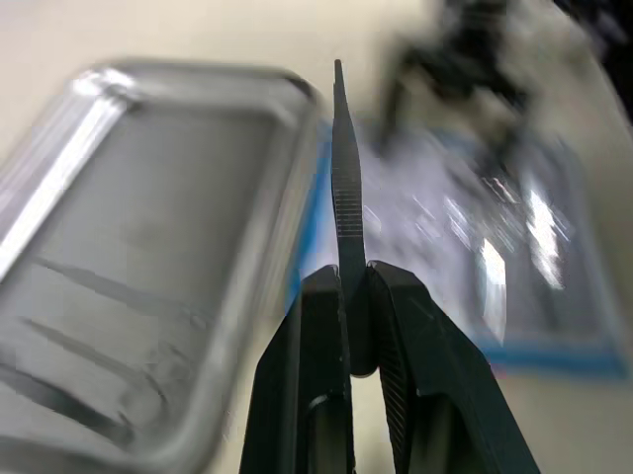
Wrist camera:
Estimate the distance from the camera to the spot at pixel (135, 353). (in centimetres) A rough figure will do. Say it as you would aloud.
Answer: twenty-two centimetres
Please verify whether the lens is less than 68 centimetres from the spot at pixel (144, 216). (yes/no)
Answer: yes
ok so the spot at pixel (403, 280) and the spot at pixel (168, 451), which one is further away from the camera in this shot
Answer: the spot at pixel (168, 451)
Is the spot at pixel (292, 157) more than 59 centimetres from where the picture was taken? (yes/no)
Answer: no
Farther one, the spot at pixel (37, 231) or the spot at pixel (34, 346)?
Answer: the spot at pixel (37, 231)
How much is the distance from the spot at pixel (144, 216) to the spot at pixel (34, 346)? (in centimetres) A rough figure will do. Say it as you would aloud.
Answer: ten centimetres
